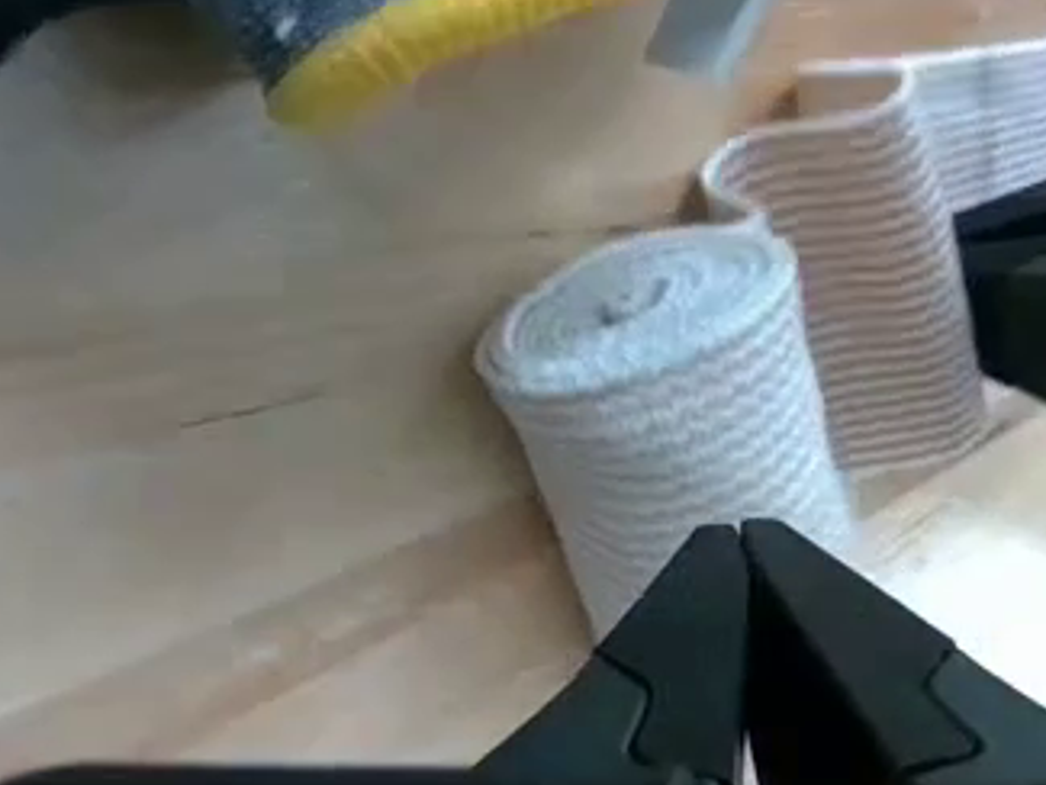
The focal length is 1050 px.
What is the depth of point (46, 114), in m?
0.110
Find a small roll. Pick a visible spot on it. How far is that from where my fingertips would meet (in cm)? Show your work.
Where the fingertips would meet: at (747, 571), depth ≈ 11.0 cm
Small roll: at (648, 368), depth ≈ 14.4 cm
Forward = object depth - fingertip depth = 14.4 - 11.0 = 3.4 cm
Right of the fingertips ≈ -1.0 cm
Down from the fingertips ≈ -2.2 cm
Straight-line distance = √(forward² + right² + down²) = √(3.4² + (-1.0)² + (-2.2)²) = 4.2 cm
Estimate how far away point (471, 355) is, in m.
0.155
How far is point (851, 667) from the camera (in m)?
0.071
